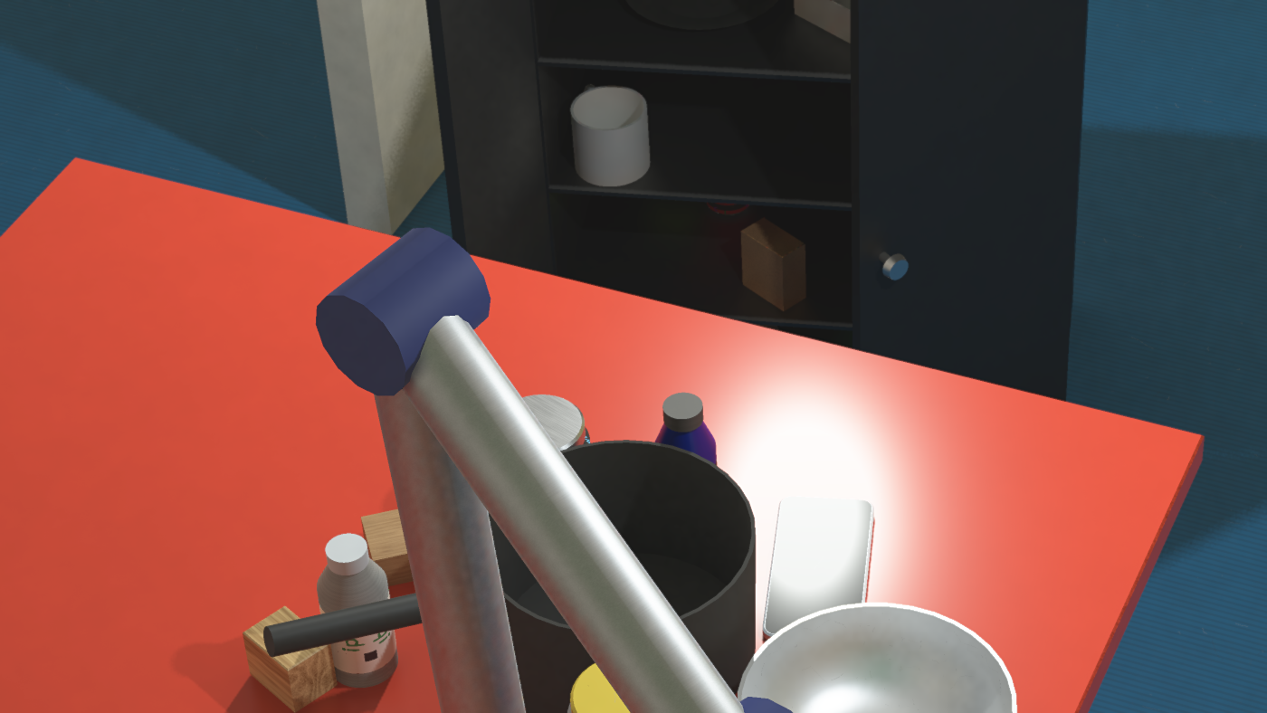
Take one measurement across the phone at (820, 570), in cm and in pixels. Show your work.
Actual span ≈ 7.3 cm
Opposite edges: (771, 565), (867, 575)
Span in the image = √((867 - 771)² + (575 - 565)²) = 97 px
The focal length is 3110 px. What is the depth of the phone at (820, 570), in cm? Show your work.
Distance = focal length · actual span / span in the image = 3110 · 7.3 / 97 = 234.1 cm
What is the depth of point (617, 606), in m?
1.594
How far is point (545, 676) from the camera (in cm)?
221.1
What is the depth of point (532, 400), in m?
2.359
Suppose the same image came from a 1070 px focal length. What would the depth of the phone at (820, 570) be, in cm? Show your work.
Distance = focal length · actual span / span in the image = 1070 · 7.3 / 97 = 80.5 cm
